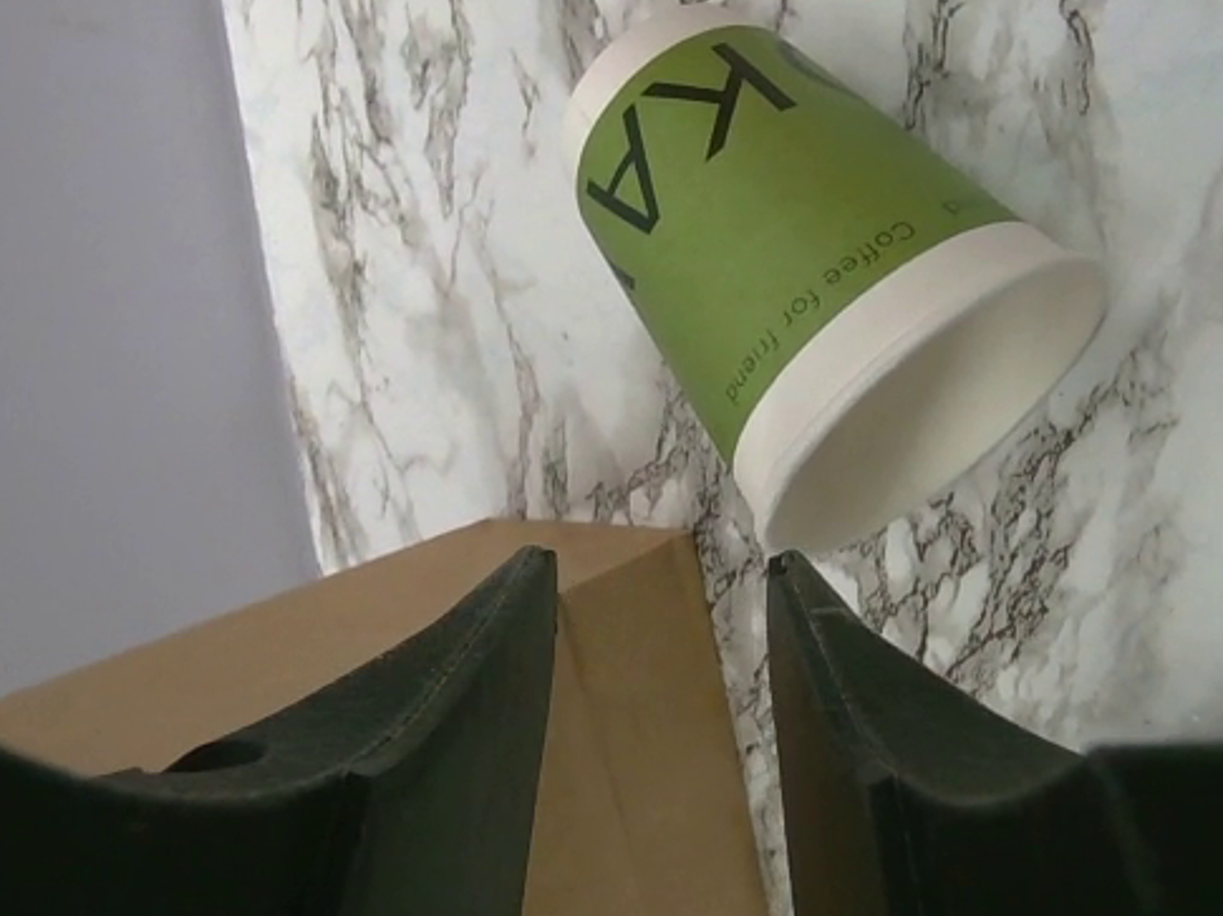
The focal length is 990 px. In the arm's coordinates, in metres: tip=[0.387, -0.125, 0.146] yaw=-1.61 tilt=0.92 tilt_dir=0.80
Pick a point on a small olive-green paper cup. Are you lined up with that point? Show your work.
Small olive-green paper cup: pixel (861, 321)
Going straight down, the gripper lands at: (1050, 414)
Error right in the image ≈ -0.001 m
Error up in the image ≈ 0.032 m
Image right, in the arm's axes = (cos(yaw), sin(yaw)) = (cos(-1.61), sin(-1.61)) = (-0.039, -0.999)
Image up, in the arm's axes = (-sin(yaw), cos(yaw)) = (0.999, -0.039)
Move = error right × image right + error up × image up = -0.001 × (-0.039, -0.999) + 0.032 × (0.999, -0.039) = (0.032, 0.000) m
Target = tip + move = (0.387, -0.125) + (0.032, 0.000) = (0.419, -0.125) m
Length of the move = √(0.032² + 0.000²) = 0.032 m
Lined up (within 0.02 m)? 0.032 ≥ 0.02, so no
